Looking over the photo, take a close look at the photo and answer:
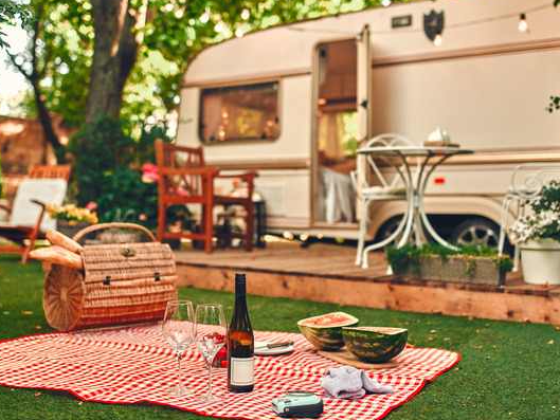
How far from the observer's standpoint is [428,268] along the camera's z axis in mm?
4501

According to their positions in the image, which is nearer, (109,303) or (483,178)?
(109,303)

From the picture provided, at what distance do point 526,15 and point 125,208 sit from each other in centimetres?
436

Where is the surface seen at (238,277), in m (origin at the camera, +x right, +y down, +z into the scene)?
(-0.15, 0.24, 2.33)

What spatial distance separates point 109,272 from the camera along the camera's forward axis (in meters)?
3.44

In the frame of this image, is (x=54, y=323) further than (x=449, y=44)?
No

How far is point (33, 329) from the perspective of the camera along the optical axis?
3634 millimetres

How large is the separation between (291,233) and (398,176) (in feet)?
4.75

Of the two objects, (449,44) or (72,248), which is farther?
(449,44)

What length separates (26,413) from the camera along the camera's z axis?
2147 mm

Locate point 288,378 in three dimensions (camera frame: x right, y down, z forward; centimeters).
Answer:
(3, 71, 272)

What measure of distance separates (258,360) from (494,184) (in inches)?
152

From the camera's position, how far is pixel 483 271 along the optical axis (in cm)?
429

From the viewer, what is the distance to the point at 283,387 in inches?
101

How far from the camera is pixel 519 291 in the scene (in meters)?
4.14

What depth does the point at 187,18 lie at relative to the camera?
27.9 ft

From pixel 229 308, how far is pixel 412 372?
1926 mm

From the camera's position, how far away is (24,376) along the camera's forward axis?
8.41 ft

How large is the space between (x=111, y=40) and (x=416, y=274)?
506 centimetres

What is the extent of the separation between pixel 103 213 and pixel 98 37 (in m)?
2.34

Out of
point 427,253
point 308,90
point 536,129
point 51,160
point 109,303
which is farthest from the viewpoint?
point 51,160

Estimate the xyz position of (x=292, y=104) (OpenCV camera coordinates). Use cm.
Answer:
(14, -118, 716)

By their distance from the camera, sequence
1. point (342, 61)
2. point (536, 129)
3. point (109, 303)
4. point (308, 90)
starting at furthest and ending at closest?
1. point (342, 61)
2. point (308, 90)
3. point (536, 129)
4. point (109, 303)
